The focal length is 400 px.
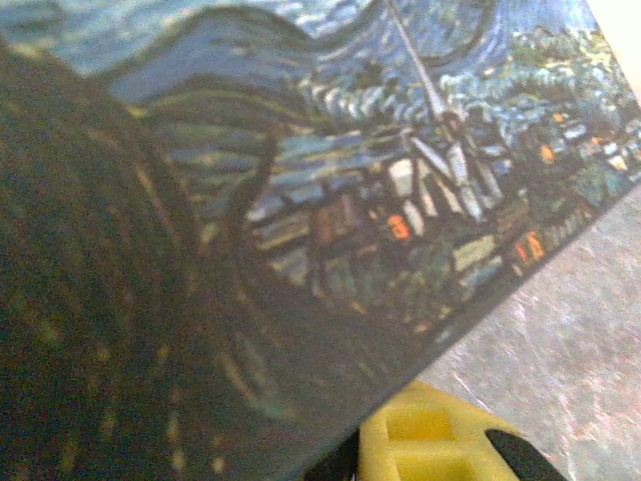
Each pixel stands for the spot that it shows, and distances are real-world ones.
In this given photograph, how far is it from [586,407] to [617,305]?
75mm

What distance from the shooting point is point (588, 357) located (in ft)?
0.629

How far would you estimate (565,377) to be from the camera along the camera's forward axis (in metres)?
0.177

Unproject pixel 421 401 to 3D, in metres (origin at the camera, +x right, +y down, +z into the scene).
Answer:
(0.017, 0.026, 0.065)

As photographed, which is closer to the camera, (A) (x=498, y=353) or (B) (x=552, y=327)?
(A) (x=498, y=353)

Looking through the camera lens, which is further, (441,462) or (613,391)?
(613,391)

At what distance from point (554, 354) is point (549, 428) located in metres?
0.033

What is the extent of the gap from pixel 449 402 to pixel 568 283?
0.172m

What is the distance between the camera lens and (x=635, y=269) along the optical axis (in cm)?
24.7

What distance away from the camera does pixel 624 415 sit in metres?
0.194

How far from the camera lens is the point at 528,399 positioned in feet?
0.525

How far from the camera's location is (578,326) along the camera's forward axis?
0.194 metres

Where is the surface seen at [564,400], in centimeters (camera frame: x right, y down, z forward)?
(11.0, 7.0, 17.2)

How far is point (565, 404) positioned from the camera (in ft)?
0.564

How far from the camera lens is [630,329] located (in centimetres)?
22.2

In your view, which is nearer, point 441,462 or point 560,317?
point 441,462
